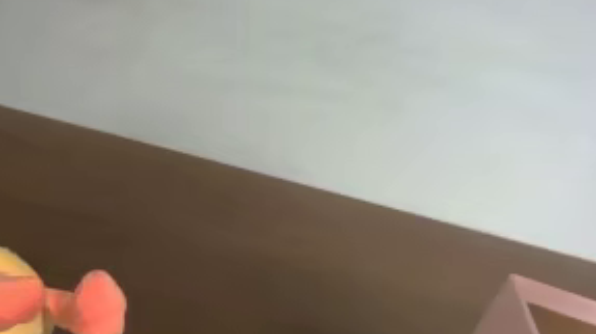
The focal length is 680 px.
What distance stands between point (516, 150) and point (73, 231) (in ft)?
1.34

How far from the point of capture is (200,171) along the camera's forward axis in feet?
1.93

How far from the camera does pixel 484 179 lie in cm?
66.1

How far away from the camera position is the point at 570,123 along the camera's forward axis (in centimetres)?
64.8

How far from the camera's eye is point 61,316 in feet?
0.92

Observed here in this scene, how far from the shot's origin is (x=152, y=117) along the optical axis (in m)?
0.60

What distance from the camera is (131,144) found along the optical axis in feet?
1.94

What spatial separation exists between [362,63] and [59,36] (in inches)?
10.16

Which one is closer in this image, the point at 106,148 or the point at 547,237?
the point at 106,148

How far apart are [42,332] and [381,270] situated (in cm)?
30.4

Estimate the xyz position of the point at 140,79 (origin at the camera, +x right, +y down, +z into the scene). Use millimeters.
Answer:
(-138, -76, 583)

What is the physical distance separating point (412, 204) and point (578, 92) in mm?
167

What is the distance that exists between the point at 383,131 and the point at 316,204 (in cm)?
9.0

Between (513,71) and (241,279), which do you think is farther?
(513,71)

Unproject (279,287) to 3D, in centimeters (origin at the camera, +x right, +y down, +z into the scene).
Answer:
(-1.4, 8.3, 46.3)

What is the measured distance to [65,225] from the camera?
440 mm

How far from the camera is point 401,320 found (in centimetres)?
47.9

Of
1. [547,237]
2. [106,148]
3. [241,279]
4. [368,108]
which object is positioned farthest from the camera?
[547,237]

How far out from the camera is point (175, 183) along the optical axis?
55.2 cm

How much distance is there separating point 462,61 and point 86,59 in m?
0.32

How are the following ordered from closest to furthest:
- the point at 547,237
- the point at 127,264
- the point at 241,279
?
the point at 127,264, the point at 241,279, the point at 547,237

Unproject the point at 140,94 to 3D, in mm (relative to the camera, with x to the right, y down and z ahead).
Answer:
(-139, -64, 588)

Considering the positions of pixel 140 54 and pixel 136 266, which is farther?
pixel 140 54
